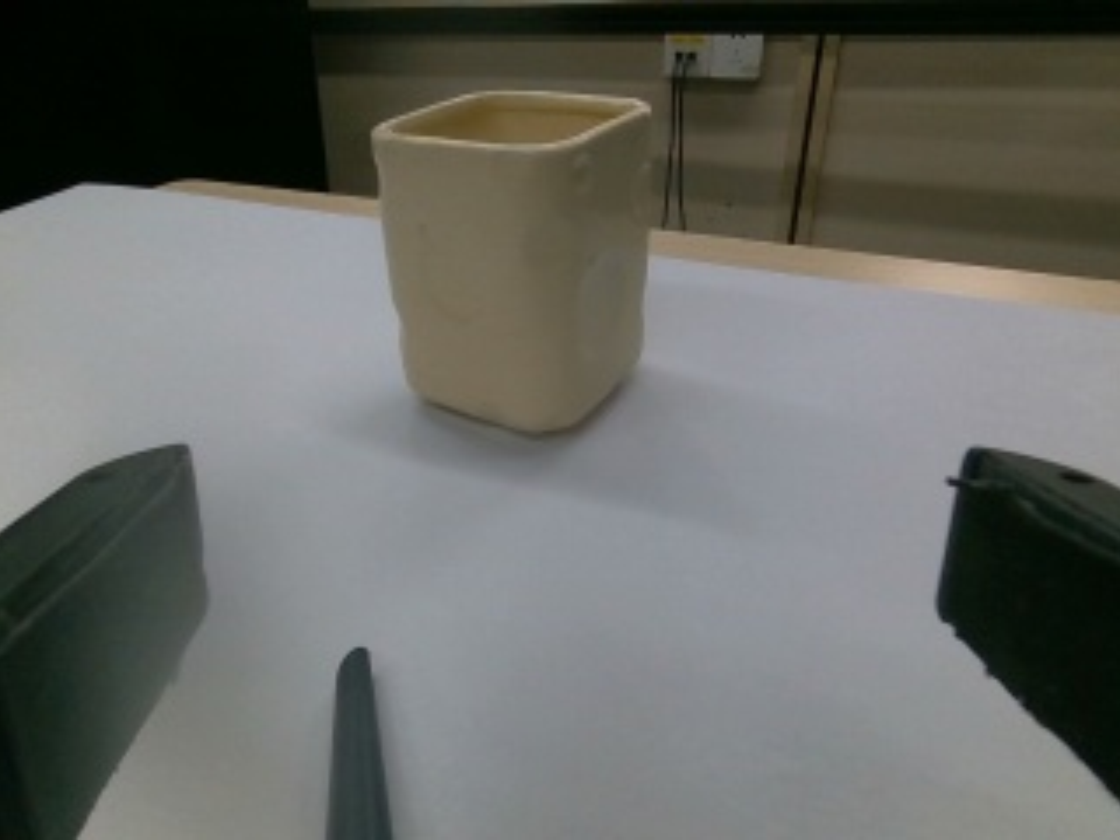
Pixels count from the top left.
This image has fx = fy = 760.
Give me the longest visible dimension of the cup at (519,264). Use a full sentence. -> Tip to tip, the cup at (519,264) measures about 13.5 cm.
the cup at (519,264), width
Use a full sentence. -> From the image, the width of the cup at (519,264) is estimated at 9.6 cm.
